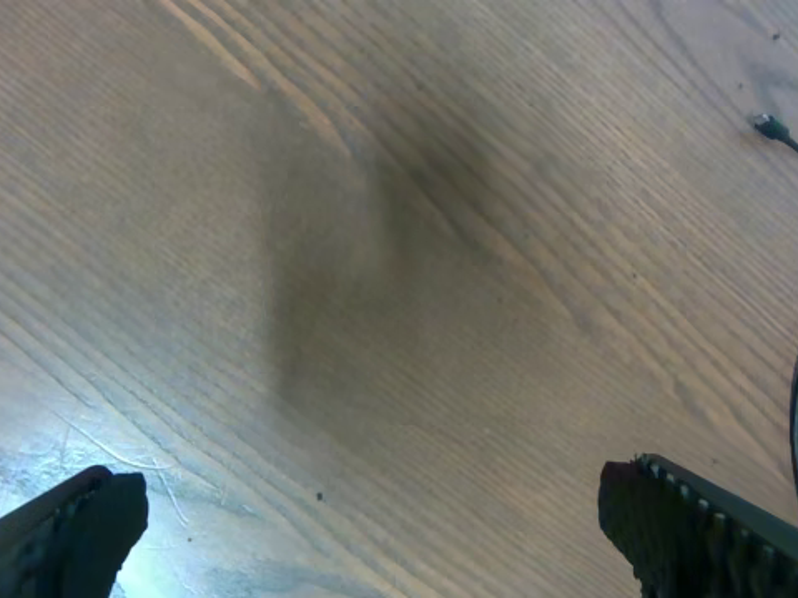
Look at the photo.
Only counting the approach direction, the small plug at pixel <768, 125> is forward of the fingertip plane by 0.324 meters.
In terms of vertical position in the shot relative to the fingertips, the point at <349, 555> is further down.
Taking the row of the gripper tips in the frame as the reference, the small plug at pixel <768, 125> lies above it.
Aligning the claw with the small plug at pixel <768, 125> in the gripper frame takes 0.280 meters right and 0.017 meters up.
